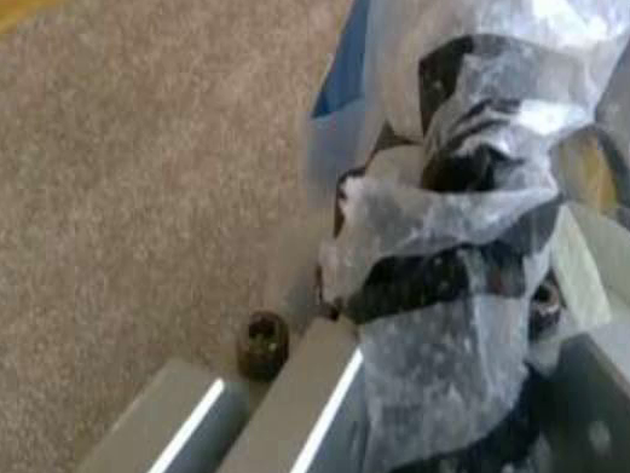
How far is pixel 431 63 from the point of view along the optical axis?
0.104m

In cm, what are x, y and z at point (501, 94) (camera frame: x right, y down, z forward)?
(3.2, -1.8, 9.9)

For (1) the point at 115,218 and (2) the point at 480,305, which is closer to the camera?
(2) the point at 480,305

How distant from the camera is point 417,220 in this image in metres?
0.097

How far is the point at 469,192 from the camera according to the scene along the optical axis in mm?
96

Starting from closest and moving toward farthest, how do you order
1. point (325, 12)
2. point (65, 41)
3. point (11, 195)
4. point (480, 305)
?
1. point (480, 305)
2. point (11, 195)
3. point (65, 41)
4. point (325, 12)

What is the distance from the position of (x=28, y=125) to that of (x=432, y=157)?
1.161 ft

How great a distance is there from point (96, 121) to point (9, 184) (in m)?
0.060

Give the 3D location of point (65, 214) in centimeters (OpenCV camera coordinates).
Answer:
(-15.2, -1.1, 37.4)

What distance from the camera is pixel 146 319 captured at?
0.366 m

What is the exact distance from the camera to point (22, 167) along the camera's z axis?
37.7 cm

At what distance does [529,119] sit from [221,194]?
1.058 feet

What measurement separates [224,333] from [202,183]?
8.0cm

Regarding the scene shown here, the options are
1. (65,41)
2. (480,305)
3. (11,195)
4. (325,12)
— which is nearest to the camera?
(480,305)

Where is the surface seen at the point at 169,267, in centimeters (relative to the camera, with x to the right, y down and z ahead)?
(-9.0, 1.4, 38.0)

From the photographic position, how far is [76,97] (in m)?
0.401

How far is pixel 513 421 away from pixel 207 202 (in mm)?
325

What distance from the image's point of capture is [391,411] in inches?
3.72

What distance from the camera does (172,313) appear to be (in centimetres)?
37.1

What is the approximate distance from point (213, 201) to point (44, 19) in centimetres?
15.4

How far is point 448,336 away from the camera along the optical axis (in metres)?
0.093

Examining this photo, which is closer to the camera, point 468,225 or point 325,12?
point 468,225

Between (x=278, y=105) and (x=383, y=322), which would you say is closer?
(x=383, y=322)
